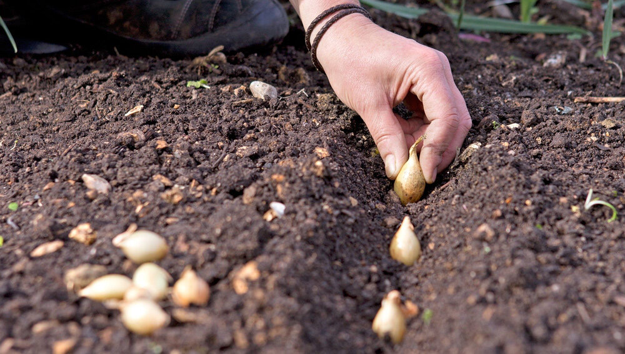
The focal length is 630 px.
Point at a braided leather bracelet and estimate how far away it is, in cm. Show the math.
Pixel: (327, 25)
Opposite edges: (308, 49), (351, 4)
Size in the image = sqrt((351 - 308)^2 + (49 - 4)^2) = 62 px
Real size ≈ 5.8 cm
Distance from the camera = focal length * real size / size in the image = 630 * 5.8 / 62 = 58.9 cm
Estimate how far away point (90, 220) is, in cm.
45.1
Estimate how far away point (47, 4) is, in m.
0.72
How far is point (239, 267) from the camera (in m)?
0.41
